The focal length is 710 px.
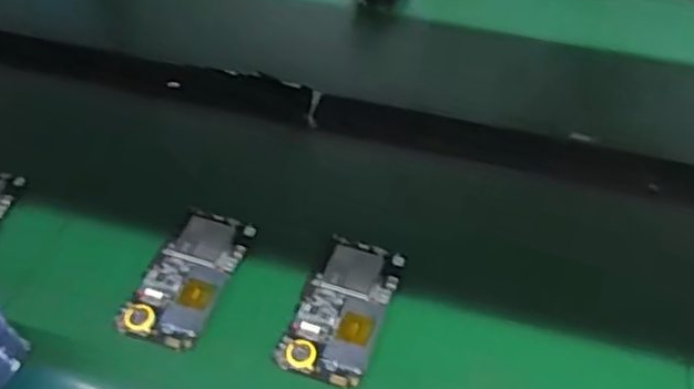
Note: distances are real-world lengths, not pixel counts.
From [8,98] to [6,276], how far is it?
20.59 inches

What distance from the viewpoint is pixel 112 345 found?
20.51 inches

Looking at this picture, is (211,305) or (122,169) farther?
(122,169)

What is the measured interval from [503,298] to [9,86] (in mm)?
752

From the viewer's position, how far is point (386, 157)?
0.670m

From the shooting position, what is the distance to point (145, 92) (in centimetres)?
109.9

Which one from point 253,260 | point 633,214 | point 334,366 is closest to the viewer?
point 334,366

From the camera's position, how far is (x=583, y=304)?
62.3 cm

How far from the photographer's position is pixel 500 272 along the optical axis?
2.133 ft

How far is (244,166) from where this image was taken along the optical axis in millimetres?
1235

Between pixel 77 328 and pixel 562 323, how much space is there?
1.327 ft

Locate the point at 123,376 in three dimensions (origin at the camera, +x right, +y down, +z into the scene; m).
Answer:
(-0.161, 0.131, 0.508)

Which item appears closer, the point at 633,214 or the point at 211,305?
the point at 211,305

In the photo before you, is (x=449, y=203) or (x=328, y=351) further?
(x=449, y=203)

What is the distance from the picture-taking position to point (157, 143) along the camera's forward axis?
114.6cm

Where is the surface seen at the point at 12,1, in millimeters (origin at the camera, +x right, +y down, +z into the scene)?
(-443, -256, 934)

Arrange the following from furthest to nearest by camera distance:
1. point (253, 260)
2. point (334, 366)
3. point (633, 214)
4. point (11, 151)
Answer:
point (11, 151)
point (633, 214)
point (253, 260)
point (334, 366)

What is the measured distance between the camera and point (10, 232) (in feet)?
1.948

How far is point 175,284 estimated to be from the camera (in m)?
0.554

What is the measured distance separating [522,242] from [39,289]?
417mm

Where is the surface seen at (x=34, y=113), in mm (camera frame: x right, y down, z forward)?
(-452, -117, 1020)

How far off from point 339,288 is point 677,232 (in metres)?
0.298

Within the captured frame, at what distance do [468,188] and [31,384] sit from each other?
1.320 feet
